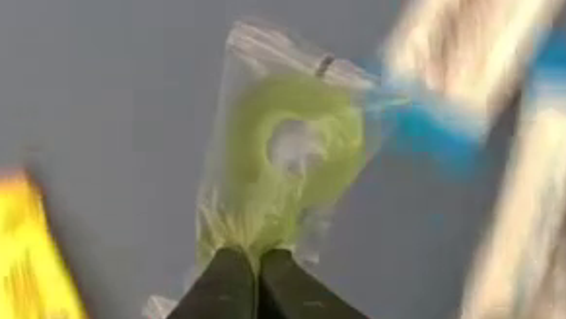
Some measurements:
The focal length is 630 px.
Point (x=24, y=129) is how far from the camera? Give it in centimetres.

21.3

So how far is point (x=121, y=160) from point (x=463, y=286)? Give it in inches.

4.3

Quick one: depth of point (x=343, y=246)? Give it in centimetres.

18.7

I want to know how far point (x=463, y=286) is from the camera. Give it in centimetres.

18.0

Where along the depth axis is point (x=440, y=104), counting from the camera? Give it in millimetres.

171

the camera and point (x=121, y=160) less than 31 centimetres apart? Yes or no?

Yes.

